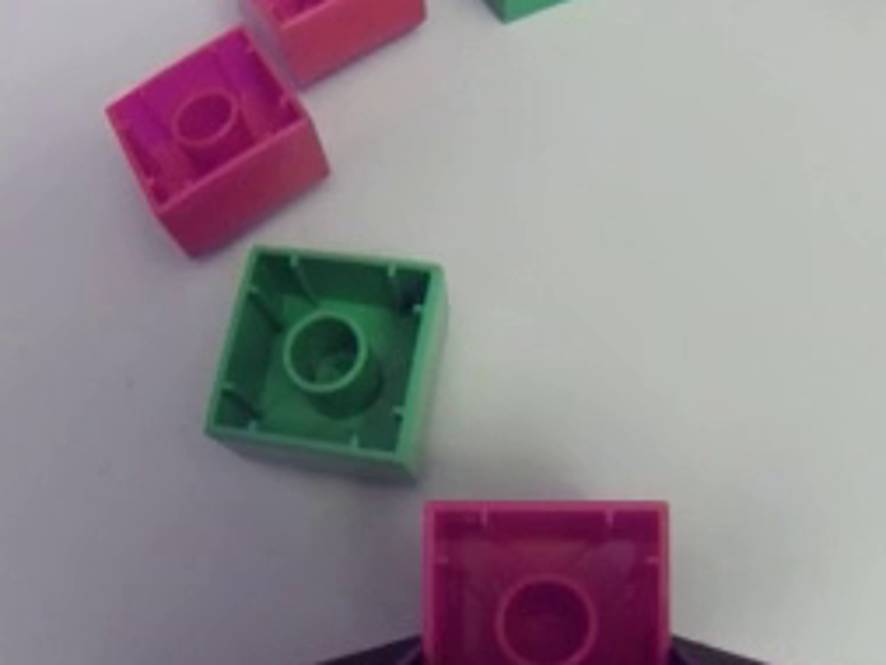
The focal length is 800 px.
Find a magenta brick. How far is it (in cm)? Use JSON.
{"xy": [544, 572], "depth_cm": 10.4}
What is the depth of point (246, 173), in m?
0.126
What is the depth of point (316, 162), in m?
0.135
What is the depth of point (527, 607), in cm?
10.3
